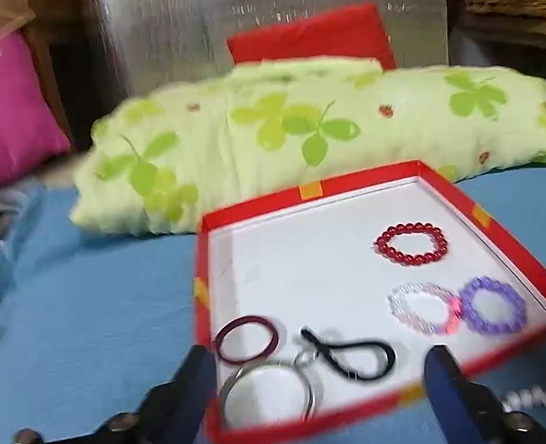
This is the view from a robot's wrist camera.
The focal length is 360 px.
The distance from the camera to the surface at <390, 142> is forty centimetres.
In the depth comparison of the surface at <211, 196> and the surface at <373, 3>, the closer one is the surface at <211, 196>.
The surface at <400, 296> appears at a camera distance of twenty-six centimetres.
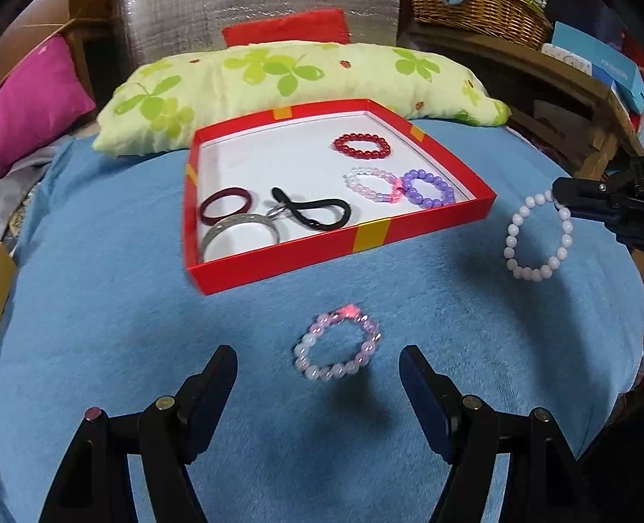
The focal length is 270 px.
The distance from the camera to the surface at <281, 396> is thirteen centimetres.
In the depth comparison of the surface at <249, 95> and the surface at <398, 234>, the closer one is the surface at <398, 234>.
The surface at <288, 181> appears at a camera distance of twenty-five centimetres.
